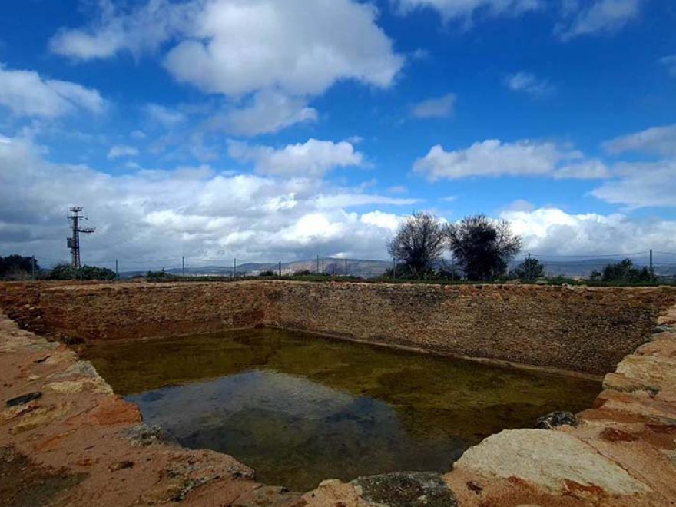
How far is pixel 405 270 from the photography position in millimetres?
31699

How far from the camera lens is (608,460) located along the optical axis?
9.06 ft

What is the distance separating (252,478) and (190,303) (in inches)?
687

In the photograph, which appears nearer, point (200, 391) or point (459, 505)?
point (459, 505)

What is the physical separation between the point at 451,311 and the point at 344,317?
16.7 feet

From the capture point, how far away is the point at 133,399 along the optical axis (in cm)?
987

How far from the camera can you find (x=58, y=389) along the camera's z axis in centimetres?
458

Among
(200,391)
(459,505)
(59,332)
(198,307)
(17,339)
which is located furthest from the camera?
(198,307)

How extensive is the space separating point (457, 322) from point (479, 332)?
34.0 inches

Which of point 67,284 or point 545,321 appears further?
point 67,284

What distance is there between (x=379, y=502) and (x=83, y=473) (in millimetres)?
2080

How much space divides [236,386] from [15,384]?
667cm

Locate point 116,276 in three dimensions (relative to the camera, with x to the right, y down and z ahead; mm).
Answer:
(-14130, 1528, 27159)

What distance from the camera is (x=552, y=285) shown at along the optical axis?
45.1 ft

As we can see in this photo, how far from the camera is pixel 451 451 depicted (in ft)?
23.8

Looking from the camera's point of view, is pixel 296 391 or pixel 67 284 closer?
pixel 296 391

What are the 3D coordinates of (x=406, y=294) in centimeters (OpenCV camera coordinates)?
(273, 164, 1645)

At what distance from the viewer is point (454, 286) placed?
15.3 metres

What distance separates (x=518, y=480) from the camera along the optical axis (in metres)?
2.61

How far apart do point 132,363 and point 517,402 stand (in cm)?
1154

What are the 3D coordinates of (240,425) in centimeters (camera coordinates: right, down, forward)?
(-190, 335, 820)

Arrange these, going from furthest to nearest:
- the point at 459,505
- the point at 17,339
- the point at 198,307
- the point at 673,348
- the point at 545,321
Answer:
1. the point at 198,307
2. the point at 545,321
3. the point at 17,339
4. the point at 673,348
5. the point at 459,505

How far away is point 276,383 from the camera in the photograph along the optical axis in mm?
11364
